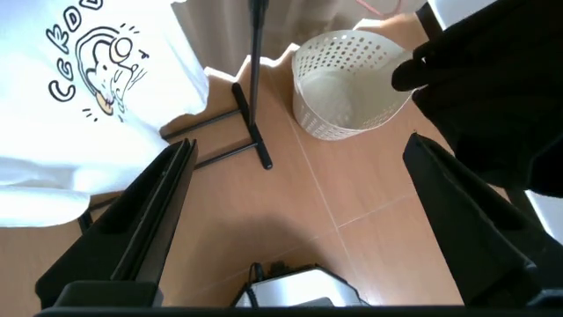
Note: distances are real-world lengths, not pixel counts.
distance between point column 73, row 121 and point column 195, row 235 = 82 cm.
3D dist point column 201, row 254 to point column 342, row 214 = 62 cm.
point column 215, row 76 z distance from camera = 128 cm.
3D dist point column 278, row 18 to point column 215, row 76 = 39 cm.
which farther point column 201, row 254 or point column 145, row 158 = Point column 201, row 254.
camera-to-point column 73, row 121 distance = 44 cm.
depth at point column 342, row 214 = 126 cm.
